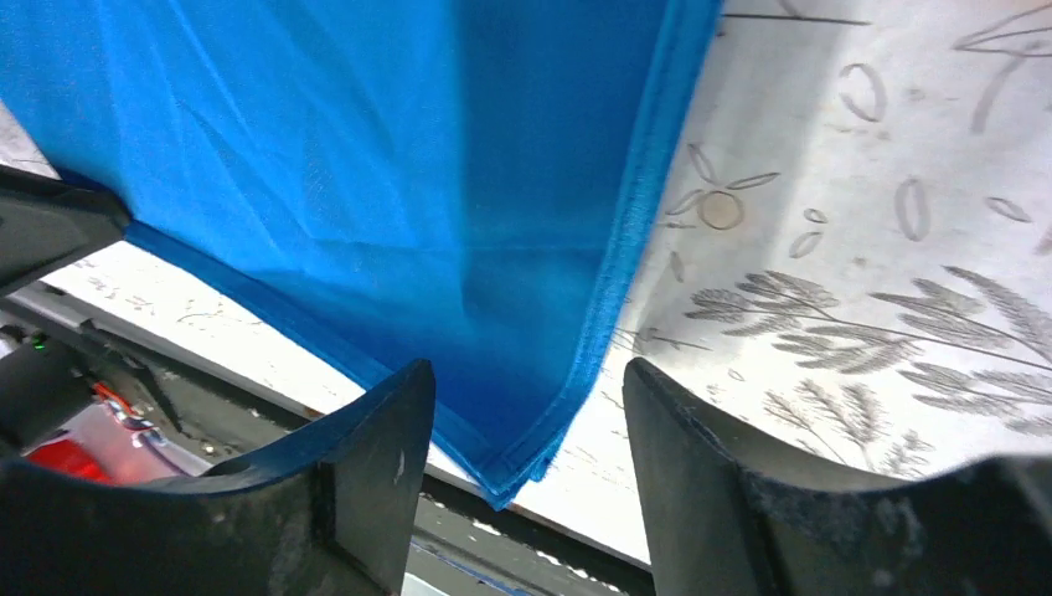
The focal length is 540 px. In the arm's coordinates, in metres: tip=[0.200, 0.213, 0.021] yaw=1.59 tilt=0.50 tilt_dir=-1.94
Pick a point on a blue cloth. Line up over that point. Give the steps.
Blue cloth: at (388, 160)
Spot straight below the gripper: (553, 333)
Offset right in the picture ≈ -0.051 m
Offset up in the picture ≈ 0.045 m
Picture right, in the arm's axes = (cos(yaw), sin(yaw)) = (cos(1.59), sin(1.59)) = (-0.019, 1.000)
Picture up, in the arm's axes = (-sin(yaw), cos(yaw)) = (-1.000, -0.019)
Move = offset right × picture right + offset up × picture up = -0.051 × (-0.019, 1.000) + 0.045 × (-1.000, -0.019) = (-0.044, -0.052) m
Target = tip + move = (0.200, 0.213) + (-0.044, -0.052) = (0.156, 0.161) m
Distance to move = √((-0.044)² + (-0.052)²) = 0.068 m
Lined up already (within 0.02 m)? 0.068 ≥ 0.02, so no
